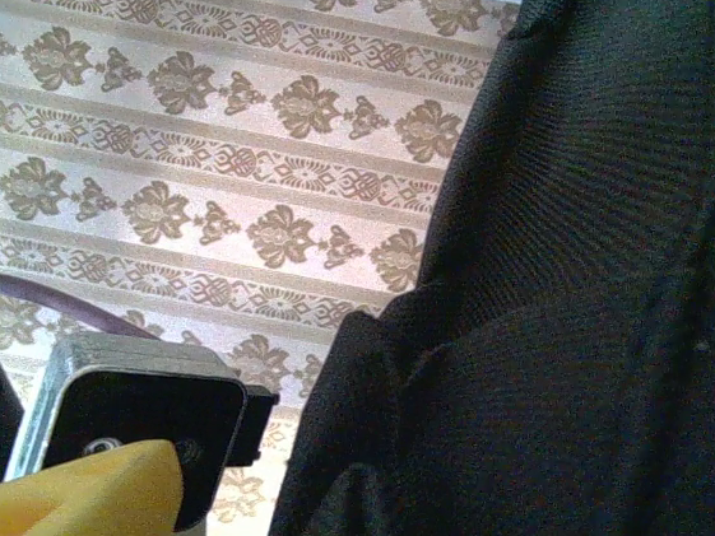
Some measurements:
<question>From where this photo was taken, how far away is the point at (371, 164), in cm?</question>
<answer>Approximately 53.3 cm.</answer>
<question>What's the 3D distance the point at (356, 120) to the point at (277, 289), in cm?</question>
<answer>About 20.0 cm, straight-line.</answer>
<question>does the point at (0, 517) exceed 3 cm in distance from the camera</question>
<answer>yes</answer>
<question>State how much farther from the camera the point at (277, 289) is than the point at (88, 401). I need it in cm.</question>
<answer>42.9 cm farther.</answer>
<question>what depth is the point at (311, 364) at
I need it in cm.</question>
<answer>Somewhere near 53.6 cm.</answer>
